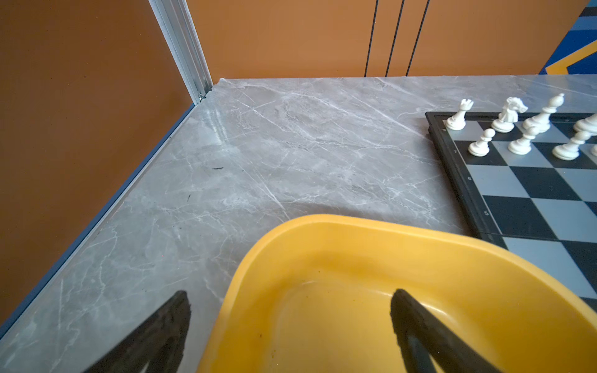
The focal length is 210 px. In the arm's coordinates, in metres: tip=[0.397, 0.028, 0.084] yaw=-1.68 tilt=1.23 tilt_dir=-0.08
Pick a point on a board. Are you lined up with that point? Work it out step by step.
Board: at (527, 198)
Going straight down, the gripper lands at: (296, 335)
Gap right in the image ≈ 0.194 m
Gap up in the image ≈ 0.081 m
Image right, in the arm's axes = (cos(yaw), sin(yaw)) = (cos(-1.68), sin(-1.68)) = (-0.109, -0.994)
Image up, in the arm's axes = (-sin(yaw), cos(yaw)) = (0.994, -0.109)
Move = gap right * image right + gap up * image up = 0.194 * (-0.109, -0.994) + 0.081 * (0.994, -0.109) = (0.059, -0.202) m
New position = tip + move = (0.397, 0.028) + (0.059, -0.202) = (0.456, -0.174) m
Length of the move = sqrt(0.059^2 + (-0.202)^2) = 0.210 m
Lined up (within 0.02 m)? 0.210 >= 0.02, so no
